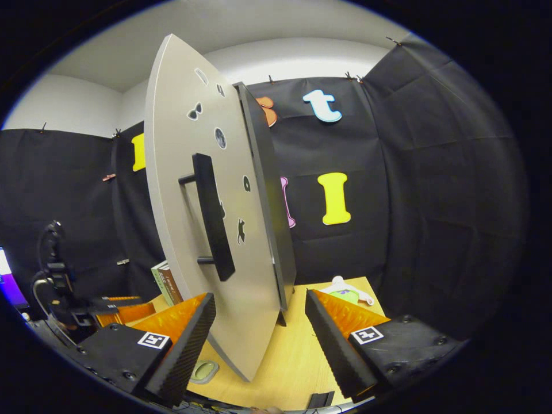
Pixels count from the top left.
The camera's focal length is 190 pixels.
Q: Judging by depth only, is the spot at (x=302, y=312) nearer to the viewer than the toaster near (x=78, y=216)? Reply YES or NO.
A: The camera can't see the toaster from here.
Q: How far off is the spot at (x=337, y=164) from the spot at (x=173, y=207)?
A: 37.8 inches
